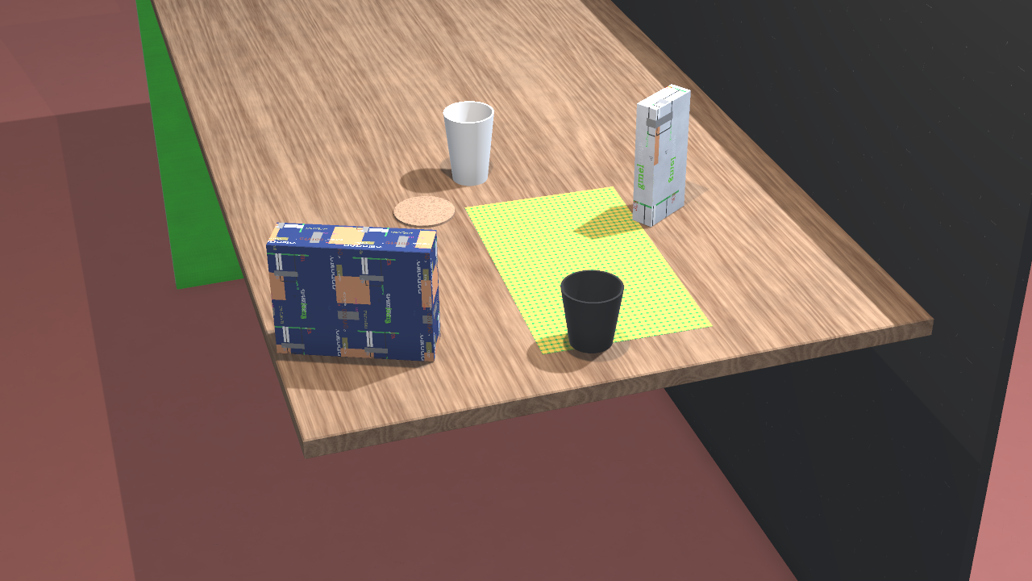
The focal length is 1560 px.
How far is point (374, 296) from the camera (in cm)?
199.9
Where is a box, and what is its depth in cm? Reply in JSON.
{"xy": [660, 154], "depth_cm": 229.1}
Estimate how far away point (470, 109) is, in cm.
245.6
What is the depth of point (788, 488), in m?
2.974
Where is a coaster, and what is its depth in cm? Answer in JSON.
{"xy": [424, 211], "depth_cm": 237.9}
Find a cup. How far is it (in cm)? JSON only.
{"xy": [469, 140], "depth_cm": 240.6}
